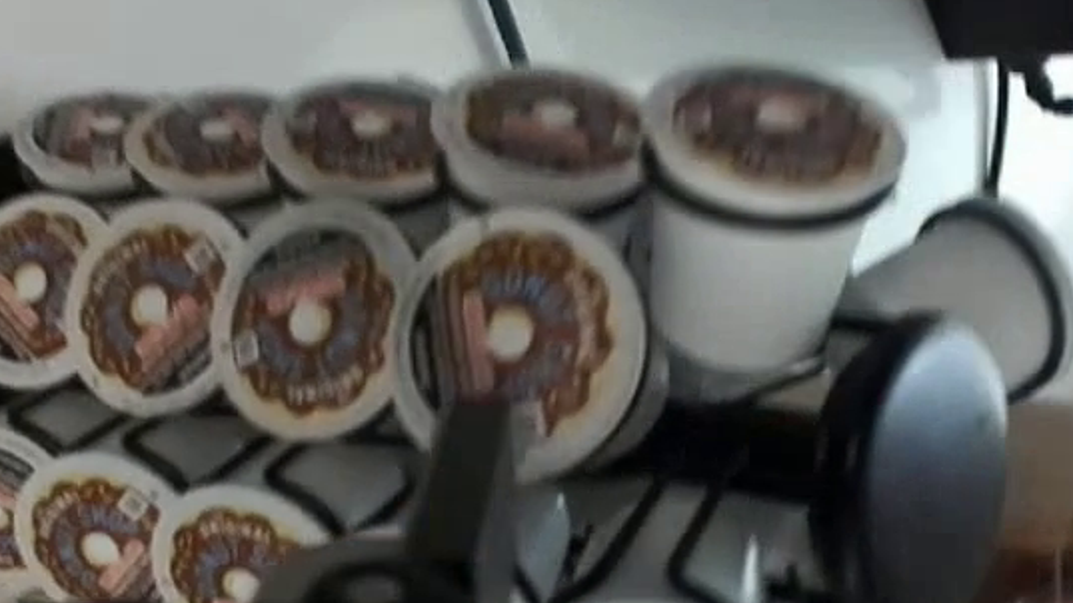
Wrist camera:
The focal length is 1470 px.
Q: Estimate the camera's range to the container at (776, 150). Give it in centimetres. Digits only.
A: 26.8
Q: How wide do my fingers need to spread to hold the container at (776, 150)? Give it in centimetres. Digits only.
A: 3.9
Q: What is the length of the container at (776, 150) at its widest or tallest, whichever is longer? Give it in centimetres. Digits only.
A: 5.8
